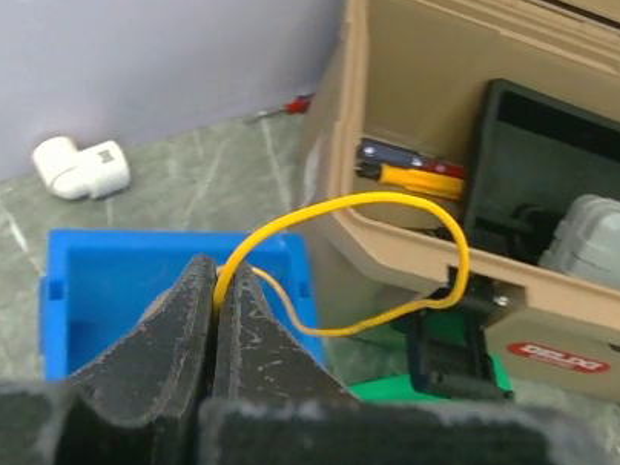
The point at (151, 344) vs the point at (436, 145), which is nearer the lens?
The point at (151, 344).
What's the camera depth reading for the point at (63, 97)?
44.9 cm.
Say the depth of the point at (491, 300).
38.5 cm.
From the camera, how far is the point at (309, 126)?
55.8 cm.
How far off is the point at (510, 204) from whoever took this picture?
56.5 cm.
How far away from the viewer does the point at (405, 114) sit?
57.7 cm.
